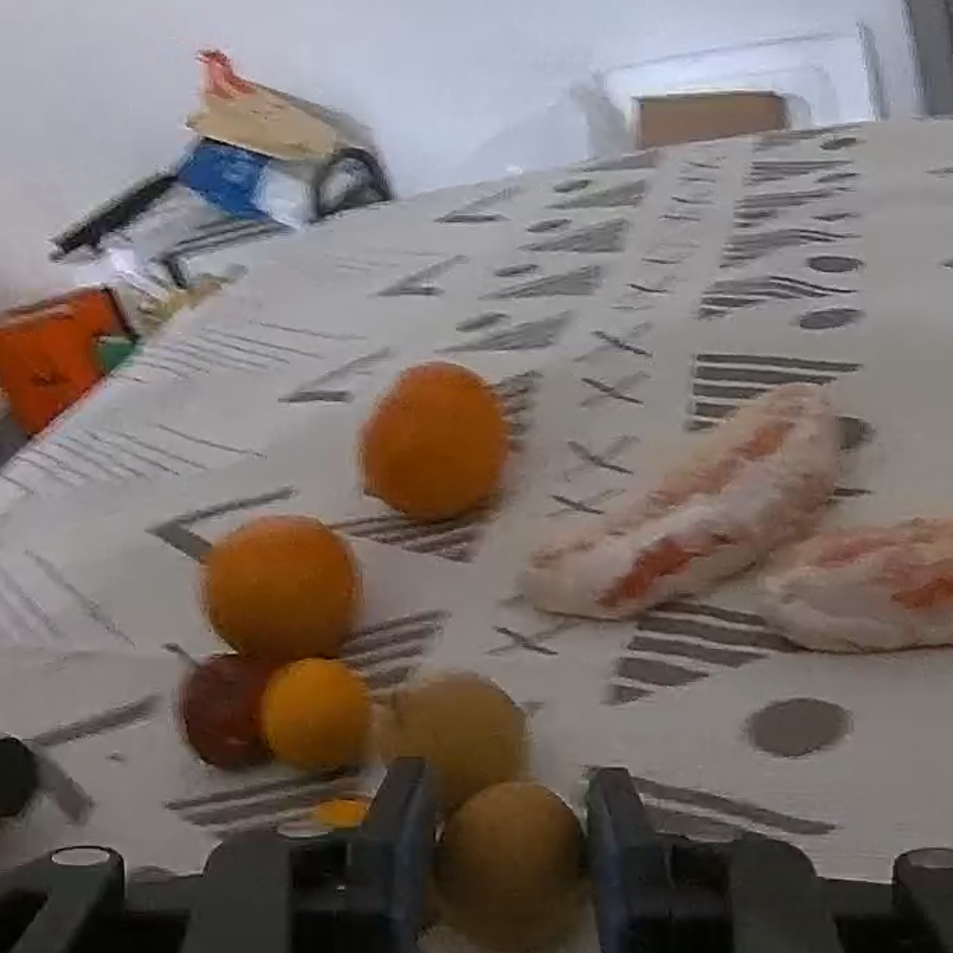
If a lamp at the camera lit two equally pale objects, which would get more light, the yellow-brown round fruit seen at column 507, row 859 or the brown fruit seen at column 222, row 696?
=> the yellow-brown round fruit
If I tell a helper to swap the small orange seen at column 431, row 445 with the brown fruit seen at column 222, row 696, in which direction would they carry the brown fruit seen at column 222, row 696 across the image, left or right?
=> right
If the camera pans steadily, which direction, left or right, makes the brown fruit seen at column 222, row 696 drop out of view soonest?
=> right
For a loop over y counting down from height-1 in top-left-origin pixel coordinates, which is reached first, the small orange seen at column 431, row 445 or the brown fruit seen at column 222, row 696?
=> the brown fruit
